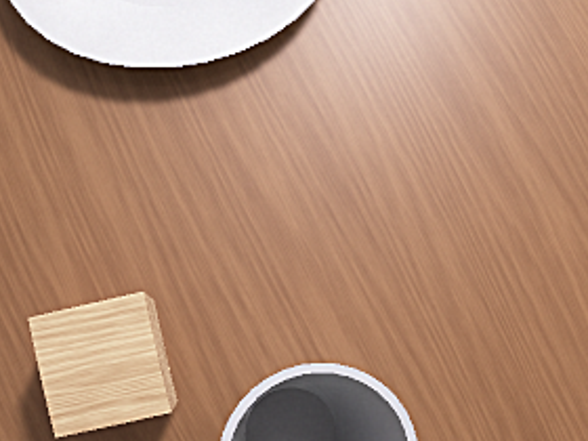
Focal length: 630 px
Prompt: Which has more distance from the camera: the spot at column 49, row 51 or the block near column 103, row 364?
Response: The spot at column 49, row 51.

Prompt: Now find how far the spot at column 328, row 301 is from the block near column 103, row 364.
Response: 0.105 m.

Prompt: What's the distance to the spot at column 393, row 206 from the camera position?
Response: 0.291 m.

